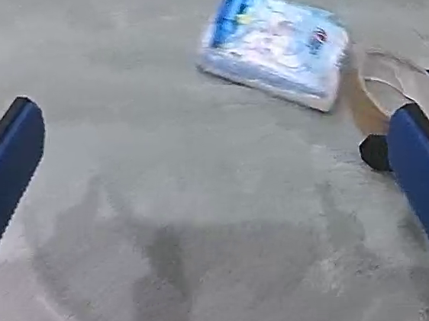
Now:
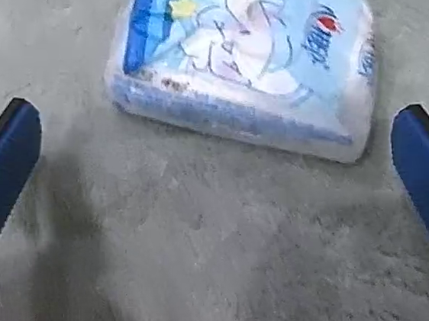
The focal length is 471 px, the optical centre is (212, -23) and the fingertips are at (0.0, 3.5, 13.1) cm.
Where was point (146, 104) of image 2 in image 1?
[218, 64]
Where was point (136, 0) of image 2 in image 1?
[217, 11]
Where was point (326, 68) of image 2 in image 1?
[317, 57]
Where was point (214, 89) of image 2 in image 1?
[257, 59]
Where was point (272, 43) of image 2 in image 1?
[290, 41]
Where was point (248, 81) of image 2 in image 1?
[275, 58]
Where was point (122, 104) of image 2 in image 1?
[202, 65]
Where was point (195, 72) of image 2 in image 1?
[248, 49]
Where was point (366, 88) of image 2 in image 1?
[336, 72]
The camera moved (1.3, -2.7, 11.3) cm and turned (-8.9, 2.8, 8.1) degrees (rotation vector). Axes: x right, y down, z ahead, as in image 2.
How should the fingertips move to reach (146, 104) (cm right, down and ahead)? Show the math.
Same point in image 1: (218, 64)
Lens distortion: small
Without the rotation = (218, 64) rotated by (8.9, -2.8, -8.1) degrees = (202, -10)
Shift in y = -10 − 104 = -114 px
Pixels from centre = -10 − (-23) = 13 px
Depth = (focal length × move down − pixels from centre × move ahead) ÷ shift = (471 × (-2.7) − 13 × 11.3) ÷ (-114) = (-1271.7 − 146.9) ÷ (-114) = -1418.6 ÷ (-114) = 12.4 cm
Right of the camera = (x − centre x) × depth ÷ focal length = (146 − 212) × 12.4 ÷ 471 = -1.7 cm
Down from the camera = (y − centre y) × depth ÷ focal length = (104 − (-23)) × 12.4 ÷ 471 = 3.3 cm
Offset = (right, down, depth) − fingertips = (-1.7, 3.3, 12.4) − (0.0, 3.5, 13.1) = (-1.7, -0.2, -0.7) cm
If I closed now, would that point be between the fingertips? yes
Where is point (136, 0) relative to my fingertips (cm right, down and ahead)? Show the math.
Same point in image 1: (217, 11)
Lens distortion: small
Without the rotation = (217, 11) rotated by (8.9, -2.8, -8.1) degrees = (194, -61)
Shift in y = -61 − 0 = -61 px
Pixels from centre = -61 − (-23) = -38 px
Depth = (focal length × move down − pixels from centre × move ahead) ÷ shift = (471 × (-2.7) − (-38) × 11.3) ÷ (-61) = (-1271.7 − (-429.4)) ÷ (-61) = -842.3 ÷ (-61) = 13.8 cm
Right of the camera = (x − centre x) × depth ÷ focal length = (136 − 212) × 13.8 ÷ 471 = -2.2 cm
Down from the camera = (y − centre y) × depth ÷ focal length = (0 − (-23)) × 13.8 ÷ 471 = 0.7 cm
Offset = (right, down, depth) − fingertips = (-2.2, 0.7, 13.8) − (0.0, 3.5, 13.1) = (-2.2, -2.8, 0.7) cm
If I closed now, would that point be between the fingertips? no
